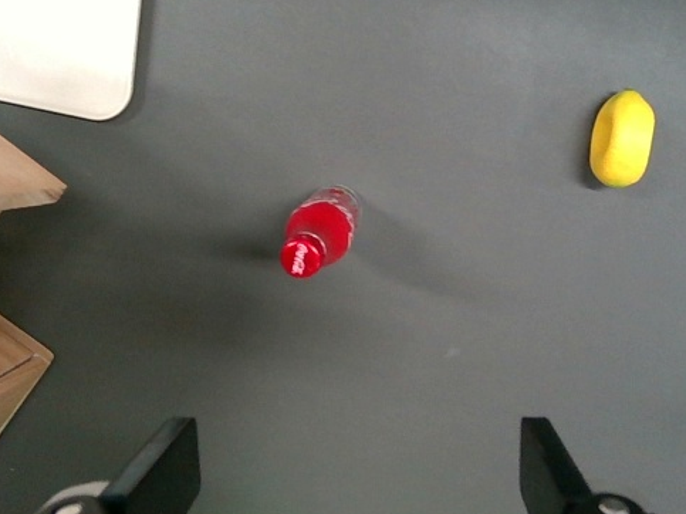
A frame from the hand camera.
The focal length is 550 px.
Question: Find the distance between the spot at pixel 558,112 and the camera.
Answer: 501 millimetres

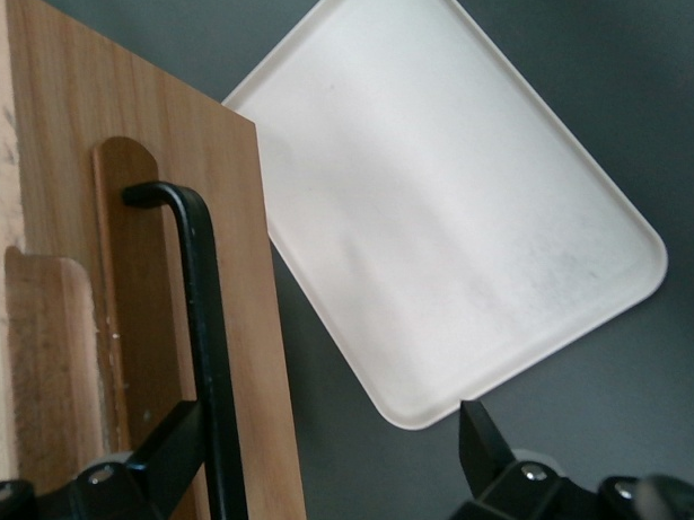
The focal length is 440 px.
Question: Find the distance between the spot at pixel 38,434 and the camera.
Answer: 129 millimetres

